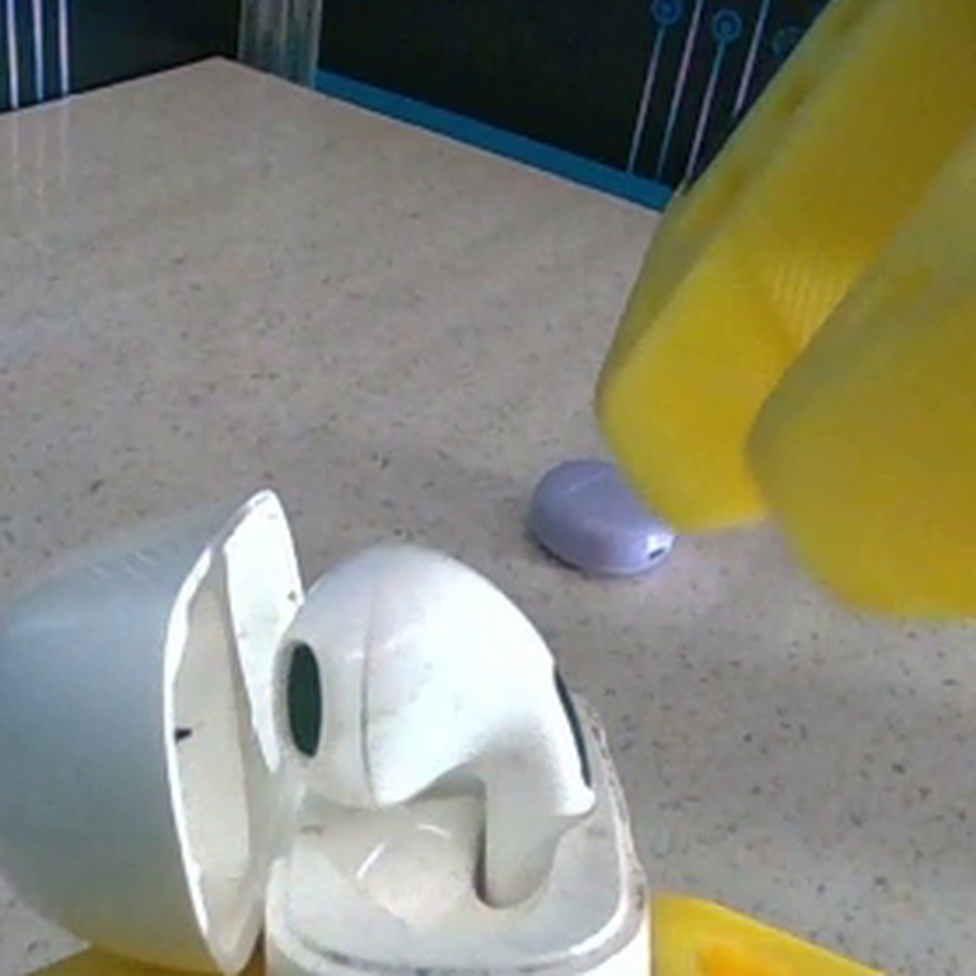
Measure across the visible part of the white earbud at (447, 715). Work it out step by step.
Real size ≈ 2.0 cm
Edges: (295, 620), (594, 807)
Size in pixels = sqrt((594 - 295)^2 + (807 - 620)^2) = 353 px
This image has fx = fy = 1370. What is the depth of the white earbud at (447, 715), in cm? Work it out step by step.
Distance from the camera = focal length * real size / size in pixels = 1370 * 2.0 / 353 = 7.8 cm
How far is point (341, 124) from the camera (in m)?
0.789
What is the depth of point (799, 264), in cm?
12.5
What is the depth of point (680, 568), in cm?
46.5
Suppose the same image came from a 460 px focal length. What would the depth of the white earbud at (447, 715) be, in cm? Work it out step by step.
Distance from the camera = focal length * real size / size in pixels = 460 * 2.0 / 353 = 2.6 cm
